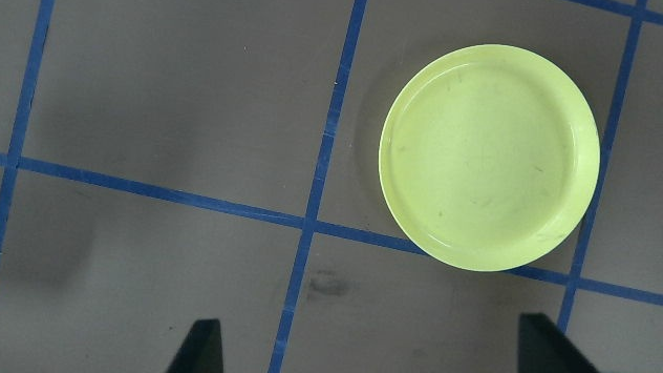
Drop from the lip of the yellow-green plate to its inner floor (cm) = 1.2
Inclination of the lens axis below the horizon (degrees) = 81
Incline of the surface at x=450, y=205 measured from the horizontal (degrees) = 1
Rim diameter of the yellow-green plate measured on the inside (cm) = 17.4
